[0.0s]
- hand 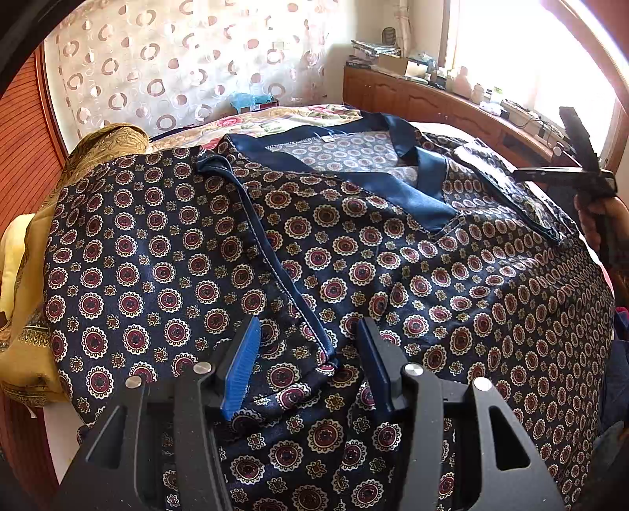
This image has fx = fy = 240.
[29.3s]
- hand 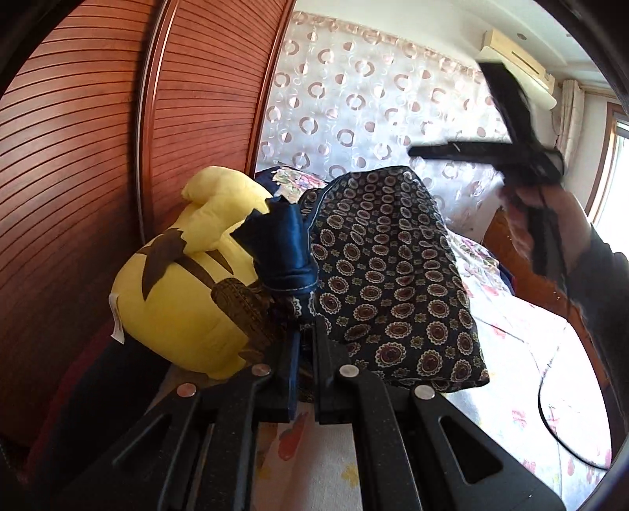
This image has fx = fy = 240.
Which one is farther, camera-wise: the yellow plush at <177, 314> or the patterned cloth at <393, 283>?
the yellow plush

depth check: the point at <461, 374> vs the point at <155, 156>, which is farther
the point at <155, 156>

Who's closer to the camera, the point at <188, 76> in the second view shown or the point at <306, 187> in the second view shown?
the point at <188, 76> in the second view shown

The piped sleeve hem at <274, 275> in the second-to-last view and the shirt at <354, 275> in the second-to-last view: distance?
roughly 1.8 inches

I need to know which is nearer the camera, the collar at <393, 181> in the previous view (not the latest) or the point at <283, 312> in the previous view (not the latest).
the point at <283, 312> in the previous view (not the latest)

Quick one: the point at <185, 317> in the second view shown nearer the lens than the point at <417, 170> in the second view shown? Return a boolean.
true

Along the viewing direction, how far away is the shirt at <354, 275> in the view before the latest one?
roughly 5.4 inches

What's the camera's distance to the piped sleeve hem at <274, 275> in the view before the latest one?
roughly 5.3 inches

